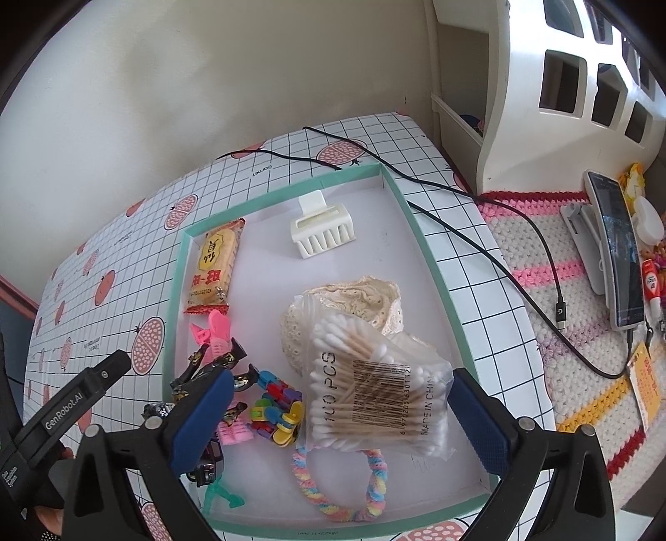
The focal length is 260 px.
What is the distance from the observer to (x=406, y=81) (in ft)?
1.141

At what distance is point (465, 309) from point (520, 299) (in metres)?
0.052

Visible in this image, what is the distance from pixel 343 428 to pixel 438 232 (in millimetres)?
184

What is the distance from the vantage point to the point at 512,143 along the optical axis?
16.6 cm

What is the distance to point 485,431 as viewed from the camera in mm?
65

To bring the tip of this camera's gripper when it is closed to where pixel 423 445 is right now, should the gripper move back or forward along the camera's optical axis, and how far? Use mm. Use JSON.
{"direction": "back", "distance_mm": 39}

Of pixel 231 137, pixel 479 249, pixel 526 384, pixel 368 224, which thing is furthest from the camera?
pixel 231 137

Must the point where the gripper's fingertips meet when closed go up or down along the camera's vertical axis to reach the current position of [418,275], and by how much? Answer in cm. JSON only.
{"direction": "up", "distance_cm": 4.7}

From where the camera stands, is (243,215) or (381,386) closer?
(381,386)

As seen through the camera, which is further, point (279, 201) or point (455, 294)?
point (279, 201)

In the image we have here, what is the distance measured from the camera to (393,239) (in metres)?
0.212

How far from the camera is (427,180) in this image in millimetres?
249

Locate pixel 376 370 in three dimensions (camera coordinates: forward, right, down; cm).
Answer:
(10.0, 1.6, 3.4)

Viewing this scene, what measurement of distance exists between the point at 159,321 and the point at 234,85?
0.413 meters

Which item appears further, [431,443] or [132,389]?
[132,389]

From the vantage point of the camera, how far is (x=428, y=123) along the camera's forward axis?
423mm

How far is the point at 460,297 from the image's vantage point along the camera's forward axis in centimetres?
18.2

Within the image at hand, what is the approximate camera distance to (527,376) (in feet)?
0.459

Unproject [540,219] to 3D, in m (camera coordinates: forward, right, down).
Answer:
(0.201, 0.216, -0.074)

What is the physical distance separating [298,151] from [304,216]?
0.182 metres

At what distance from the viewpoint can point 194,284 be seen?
207 mm

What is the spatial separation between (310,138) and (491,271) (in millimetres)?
319

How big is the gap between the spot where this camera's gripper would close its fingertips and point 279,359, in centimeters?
7.0

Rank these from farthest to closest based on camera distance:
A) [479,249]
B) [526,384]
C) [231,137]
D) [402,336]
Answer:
[231,137] → [479,249] → [526,384] → [402,336]

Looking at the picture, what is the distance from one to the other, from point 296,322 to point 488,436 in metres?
0.126

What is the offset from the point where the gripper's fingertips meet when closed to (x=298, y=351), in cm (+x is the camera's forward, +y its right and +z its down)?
(2.7, -2.6, 0.3)

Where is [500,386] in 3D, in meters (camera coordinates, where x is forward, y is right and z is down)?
(0.143, 0.115, 0.070)
